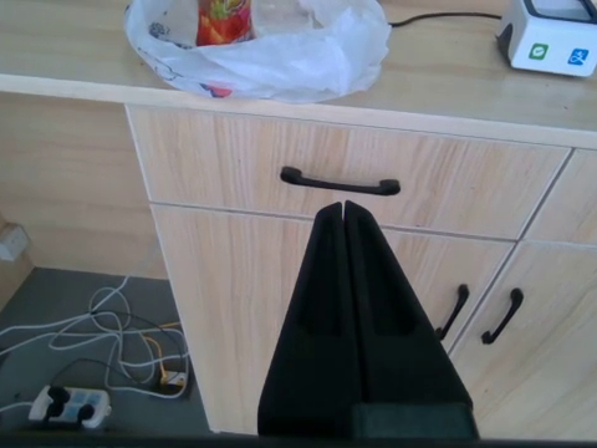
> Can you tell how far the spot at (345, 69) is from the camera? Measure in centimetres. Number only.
32.9
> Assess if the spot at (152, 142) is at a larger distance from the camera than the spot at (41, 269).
no
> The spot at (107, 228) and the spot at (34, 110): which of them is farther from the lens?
spot at (107, 228)
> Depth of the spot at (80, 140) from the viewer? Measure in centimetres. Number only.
103.5
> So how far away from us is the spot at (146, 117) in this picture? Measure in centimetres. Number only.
42.3
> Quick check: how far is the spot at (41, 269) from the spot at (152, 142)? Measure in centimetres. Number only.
118.9
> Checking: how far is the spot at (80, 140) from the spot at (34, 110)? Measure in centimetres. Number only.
11.1
